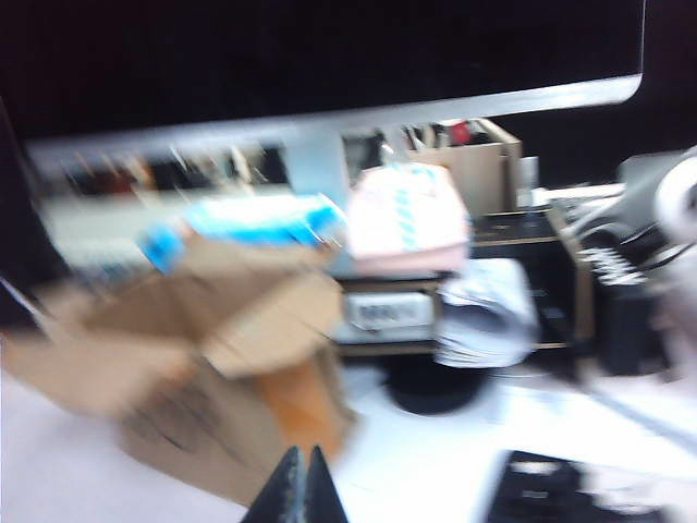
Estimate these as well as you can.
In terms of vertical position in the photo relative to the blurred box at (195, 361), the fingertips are further down.
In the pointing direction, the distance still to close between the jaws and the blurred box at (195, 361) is 16.0 cm.
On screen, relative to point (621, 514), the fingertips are higher.
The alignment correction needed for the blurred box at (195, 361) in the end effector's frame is 9.1 cm left and 12.8 cm down.
